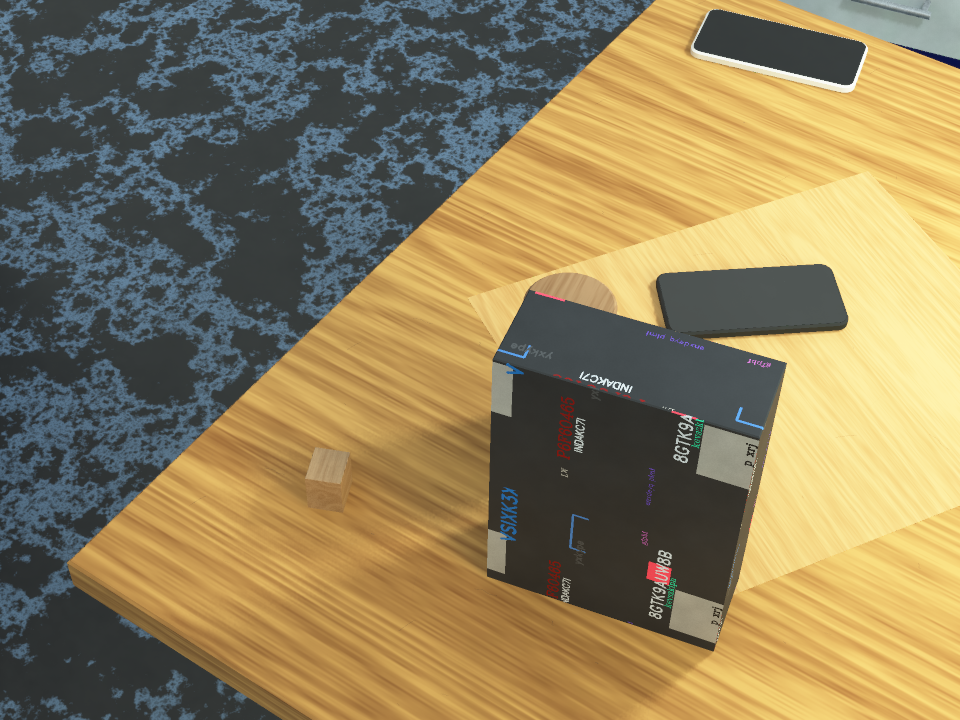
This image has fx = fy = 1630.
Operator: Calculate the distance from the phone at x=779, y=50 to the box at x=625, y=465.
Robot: 65.1 cm.
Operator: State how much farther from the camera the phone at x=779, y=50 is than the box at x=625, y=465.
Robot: 52.2 cm.
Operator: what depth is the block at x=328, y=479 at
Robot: 110.3 cm.
